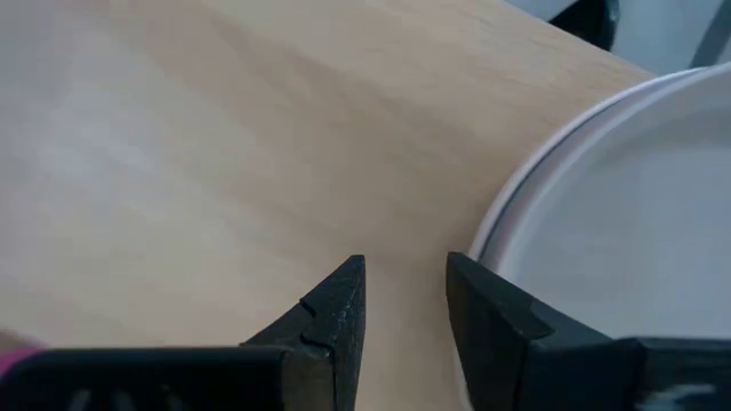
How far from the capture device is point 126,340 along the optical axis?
149 millimetres

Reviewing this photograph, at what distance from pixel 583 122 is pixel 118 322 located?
0.625ft

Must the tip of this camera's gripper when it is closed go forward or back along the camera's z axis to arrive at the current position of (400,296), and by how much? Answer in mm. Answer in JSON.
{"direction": "forward", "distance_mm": 39}

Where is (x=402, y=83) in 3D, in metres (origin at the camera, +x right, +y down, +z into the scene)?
(0.011, -0.046, 0.139)

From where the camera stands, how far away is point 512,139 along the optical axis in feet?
0.46

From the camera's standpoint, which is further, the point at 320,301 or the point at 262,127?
the point at 262,127

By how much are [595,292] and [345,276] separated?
0.11 metres

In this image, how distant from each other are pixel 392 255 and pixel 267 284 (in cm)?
5.1

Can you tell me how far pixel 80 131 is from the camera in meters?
0.14

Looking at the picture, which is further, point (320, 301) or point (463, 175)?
point (463, 175)

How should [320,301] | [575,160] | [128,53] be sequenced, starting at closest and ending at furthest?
[320,301], [575,160], [128,53]

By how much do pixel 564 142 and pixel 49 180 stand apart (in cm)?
19.0

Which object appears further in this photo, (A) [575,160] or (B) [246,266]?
(B) [246,266]

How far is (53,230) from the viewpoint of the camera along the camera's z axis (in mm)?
143

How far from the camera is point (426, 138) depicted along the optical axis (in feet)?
0.46

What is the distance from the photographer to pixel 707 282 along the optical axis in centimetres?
14.5

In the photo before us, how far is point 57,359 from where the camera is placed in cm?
3.4

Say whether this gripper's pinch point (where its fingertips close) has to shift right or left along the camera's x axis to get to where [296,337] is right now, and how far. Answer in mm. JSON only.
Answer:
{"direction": "left", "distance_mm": 23}

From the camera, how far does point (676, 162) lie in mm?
130

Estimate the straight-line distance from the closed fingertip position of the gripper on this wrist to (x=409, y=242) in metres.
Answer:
0.04

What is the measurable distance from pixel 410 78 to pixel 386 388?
0.411ft

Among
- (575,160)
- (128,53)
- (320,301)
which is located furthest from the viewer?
(128,53)

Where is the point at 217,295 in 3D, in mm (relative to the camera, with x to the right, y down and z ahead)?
(-62, 36, 147)

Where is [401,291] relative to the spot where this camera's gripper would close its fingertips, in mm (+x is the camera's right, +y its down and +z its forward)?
(1, 16, 39)

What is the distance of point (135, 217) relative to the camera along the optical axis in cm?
14.3

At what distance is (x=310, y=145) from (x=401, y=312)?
0.247ft

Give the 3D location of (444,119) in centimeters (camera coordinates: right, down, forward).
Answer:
(2.7, -3.3, 14.0)
